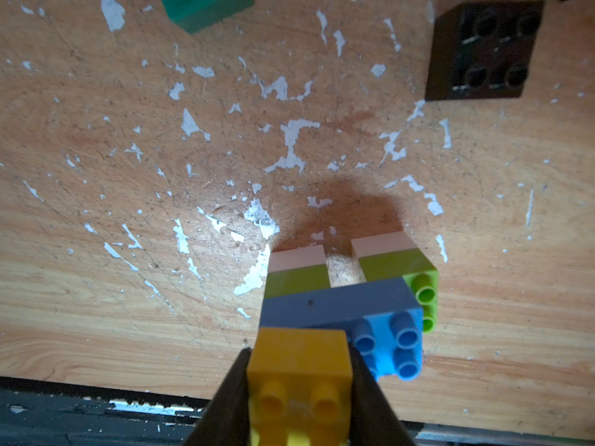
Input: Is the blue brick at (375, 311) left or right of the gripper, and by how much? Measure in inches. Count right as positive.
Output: +1.2
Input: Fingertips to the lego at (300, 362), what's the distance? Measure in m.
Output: 0.023
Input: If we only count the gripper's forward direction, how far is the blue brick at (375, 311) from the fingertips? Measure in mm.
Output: 10
